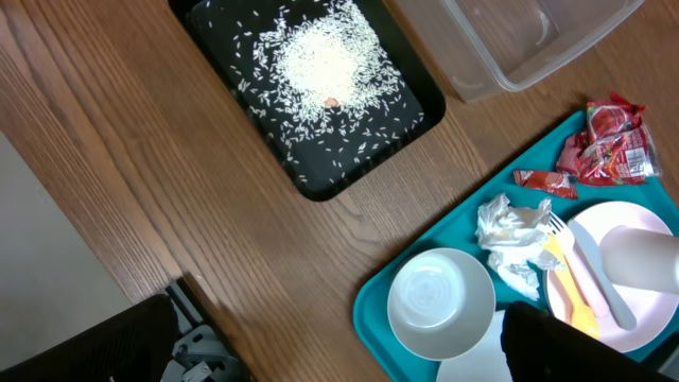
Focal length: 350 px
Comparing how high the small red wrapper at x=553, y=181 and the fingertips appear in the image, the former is higher.
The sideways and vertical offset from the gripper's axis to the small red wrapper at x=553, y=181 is 25.2 cm right and 9.5 cm down.
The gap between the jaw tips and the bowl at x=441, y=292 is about 34.3 cm.
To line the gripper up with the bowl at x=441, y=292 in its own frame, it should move 11.9 cm right and 21.2 cm down.
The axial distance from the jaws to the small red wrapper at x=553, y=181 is 29.9 cm.
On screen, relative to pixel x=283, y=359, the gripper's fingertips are higher.
